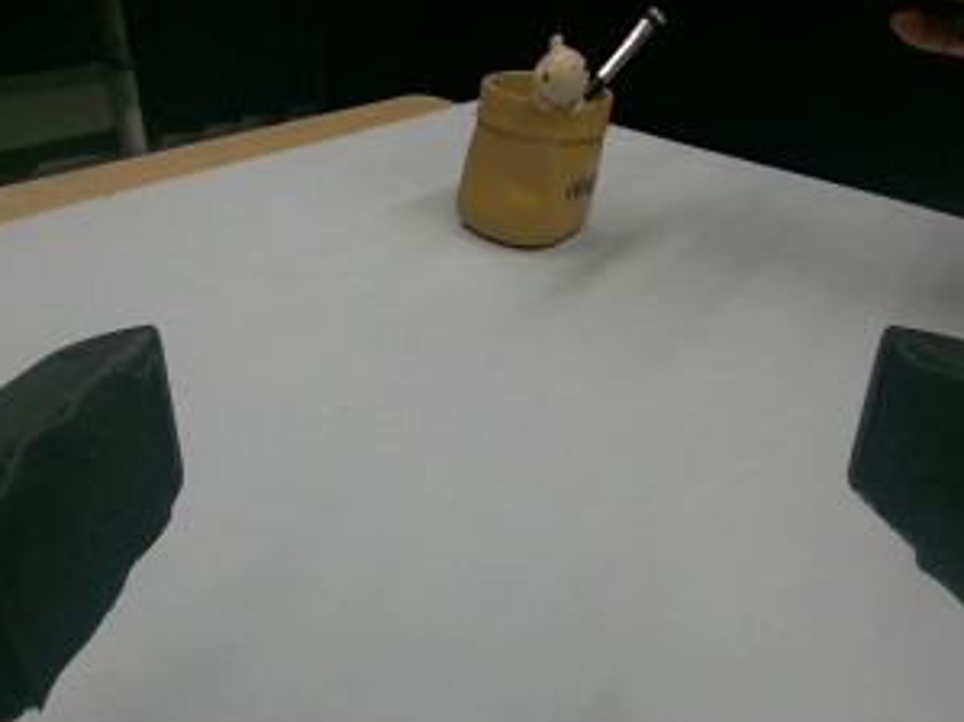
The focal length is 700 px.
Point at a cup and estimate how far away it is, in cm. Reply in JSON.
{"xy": [527, 178], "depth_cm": 36.9}
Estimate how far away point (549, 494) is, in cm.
23.7
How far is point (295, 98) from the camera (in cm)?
234.7
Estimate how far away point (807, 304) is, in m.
0.37
